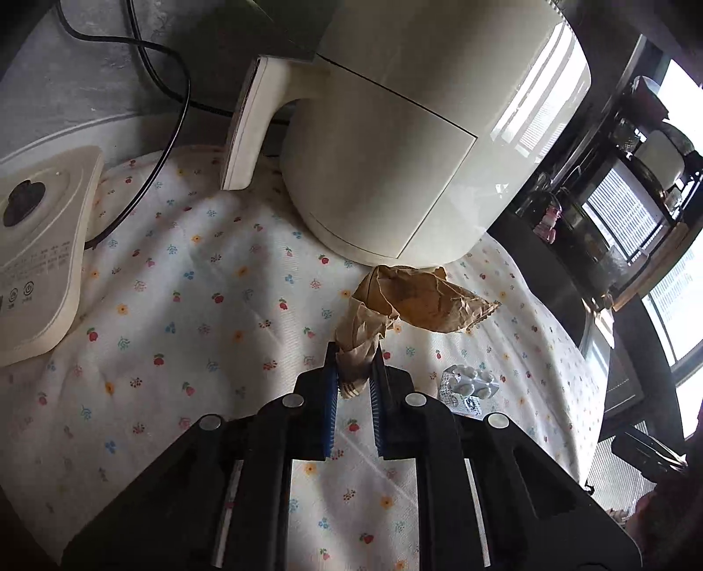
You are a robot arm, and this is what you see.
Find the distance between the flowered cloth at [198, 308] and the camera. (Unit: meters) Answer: 0.149 m
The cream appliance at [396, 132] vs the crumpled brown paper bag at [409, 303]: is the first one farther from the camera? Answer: No
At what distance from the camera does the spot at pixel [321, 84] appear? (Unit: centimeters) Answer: 15.0 cm
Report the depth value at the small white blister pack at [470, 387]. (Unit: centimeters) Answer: 15.6 cm
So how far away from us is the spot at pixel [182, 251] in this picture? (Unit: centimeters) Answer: 16.4 cm
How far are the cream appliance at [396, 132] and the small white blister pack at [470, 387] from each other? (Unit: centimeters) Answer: 16.5 cm
